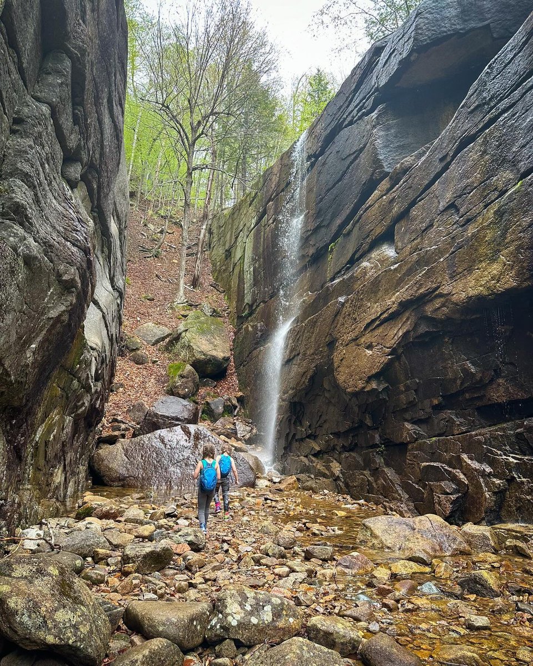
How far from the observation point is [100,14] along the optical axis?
295 inches

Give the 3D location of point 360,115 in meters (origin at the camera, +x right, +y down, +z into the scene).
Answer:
(3.79, -8.77, 15.43)

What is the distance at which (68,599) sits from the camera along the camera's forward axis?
2.64 m

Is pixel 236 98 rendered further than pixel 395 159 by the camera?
Yes

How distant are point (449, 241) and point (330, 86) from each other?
34.7 m

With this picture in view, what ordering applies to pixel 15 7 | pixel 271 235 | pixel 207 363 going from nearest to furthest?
1. pixel 15 7
2. pixel 207 363
3. pixel 271 235

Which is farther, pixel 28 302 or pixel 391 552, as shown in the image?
pixel 391 552

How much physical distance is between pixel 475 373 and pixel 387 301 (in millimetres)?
2719

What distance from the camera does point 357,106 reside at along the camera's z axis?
15664 mm

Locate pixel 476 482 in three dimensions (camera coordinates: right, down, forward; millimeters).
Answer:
(3955, 2805, 7215)

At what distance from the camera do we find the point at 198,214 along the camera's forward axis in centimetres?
3938

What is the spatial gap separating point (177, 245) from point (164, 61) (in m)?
13.2

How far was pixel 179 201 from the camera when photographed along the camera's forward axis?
43031mm

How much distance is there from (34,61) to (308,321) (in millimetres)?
10028

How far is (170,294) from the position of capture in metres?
23.7

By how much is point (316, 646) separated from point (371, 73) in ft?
59.0

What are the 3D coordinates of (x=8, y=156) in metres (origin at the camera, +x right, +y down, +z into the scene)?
(-3.01, -2.06, 4.47)

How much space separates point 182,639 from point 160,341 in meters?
16.2

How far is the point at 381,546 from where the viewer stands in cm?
600

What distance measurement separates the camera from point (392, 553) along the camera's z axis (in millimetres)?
5797

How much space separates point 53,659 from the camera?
2398 mm

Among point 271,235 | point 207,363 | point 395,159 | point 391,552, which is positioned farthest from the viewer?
point 271,235

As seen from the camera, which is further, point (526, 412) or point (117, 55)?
point (117, 55)
